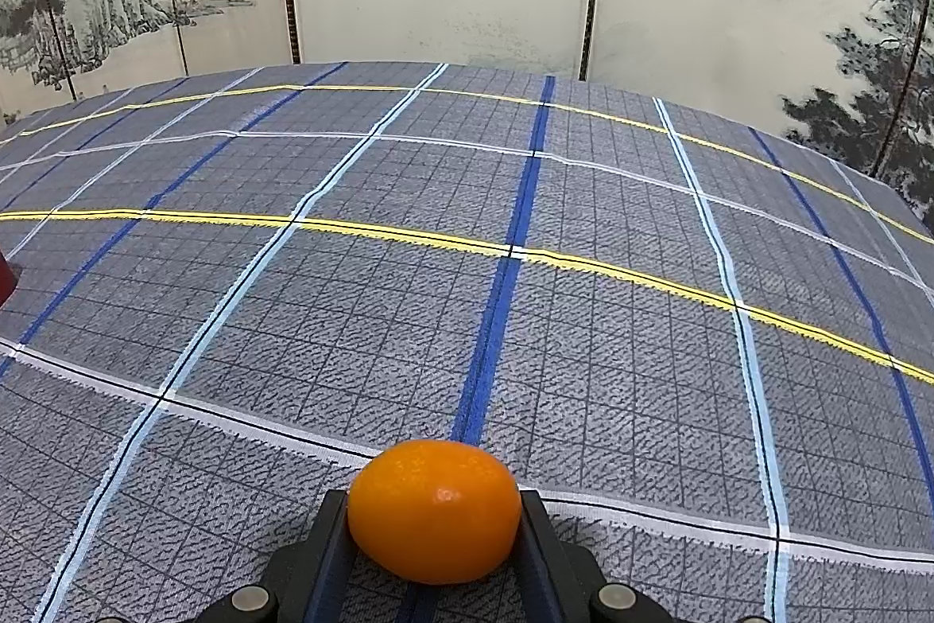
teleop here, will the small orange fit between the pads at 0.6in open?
no

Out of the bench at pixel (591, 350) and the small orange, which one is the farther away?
bench

